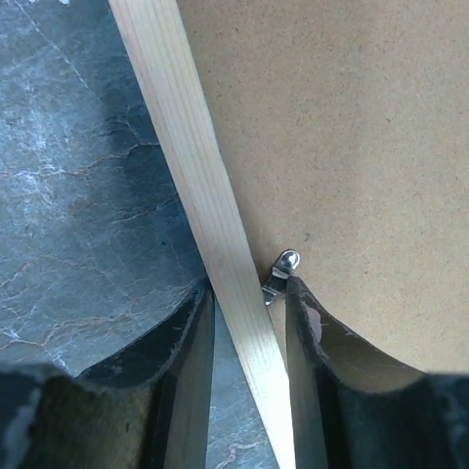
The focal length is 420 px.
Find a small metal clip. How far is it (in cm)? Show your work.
Location: (287, 261)
Endpoints: (265, 302), (293, 250)
Size in pixels = √((293 - 265)² + (302 - 250)²) = 59 px
True size ≈ 2.3 cm
Distance = focal length × true size / size in pixels = 420 × 2.3 / 59 = 16.4 cm
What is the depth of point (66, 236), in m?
0.132
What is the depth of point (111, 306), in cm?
14.6
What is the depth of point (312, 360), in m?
0.083
